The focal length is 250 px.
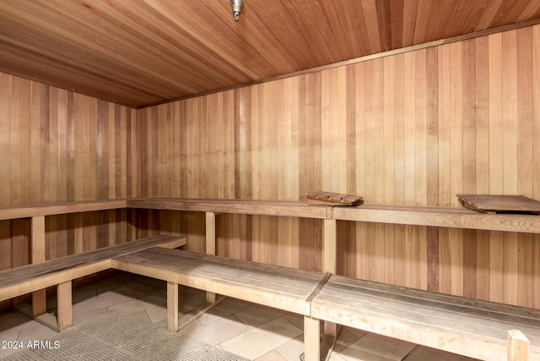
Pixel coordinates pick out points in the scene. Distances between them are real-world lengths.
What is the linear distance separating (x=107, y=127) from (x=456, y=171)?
3.70m

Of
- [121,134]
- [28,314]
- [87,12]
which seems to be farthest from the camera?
[121,134]

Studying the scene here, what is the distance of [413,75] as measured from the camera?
1945mm

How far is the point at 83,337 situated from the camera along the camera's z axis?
1.92m

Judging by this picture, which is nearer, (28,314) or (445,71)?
(445,71)

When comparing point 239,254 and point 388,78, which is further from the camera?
point 239,254

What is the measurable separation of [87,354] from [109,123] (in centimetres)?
254

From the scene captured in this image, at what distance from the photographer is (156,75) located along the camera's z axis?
2443 millimetres

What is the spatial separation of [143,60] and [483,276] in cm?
308

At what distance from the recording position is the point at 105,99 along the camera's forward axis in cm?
310

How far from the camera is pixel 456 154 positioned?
5.99 ft

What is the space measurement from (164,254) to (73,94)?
2110 mm

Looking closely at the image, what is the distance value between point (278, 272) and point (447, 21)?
2042 millimetres

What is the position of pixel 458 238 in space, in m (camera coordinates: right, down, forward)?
(1.38, 0.43, 1.84)

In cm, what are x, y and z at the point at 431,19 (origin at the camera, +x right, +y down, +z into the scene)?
(103, -103, 160)

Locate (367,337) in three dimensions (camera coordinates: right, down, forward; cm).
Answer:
(76, 122, 196)

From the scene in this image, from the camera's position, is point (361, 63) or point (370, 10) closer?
point (370, 10)

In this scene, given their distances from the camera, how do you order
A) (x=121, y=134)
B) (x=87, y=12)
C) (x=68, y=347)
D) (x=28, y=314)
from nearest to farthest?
(x=87, y=12) < (x=68, y=347) < (x=28, y=314) < (x=121, y=134)

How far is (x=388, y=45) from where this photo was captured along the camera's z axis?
1924 mm

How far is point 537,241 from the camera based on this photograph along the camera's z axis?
1641 millimetres

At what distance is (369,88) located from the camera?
2.09 meters

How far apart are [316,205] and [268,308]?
1.21 metres

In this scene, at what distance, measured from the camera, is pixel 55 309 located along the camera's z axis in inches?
95.5
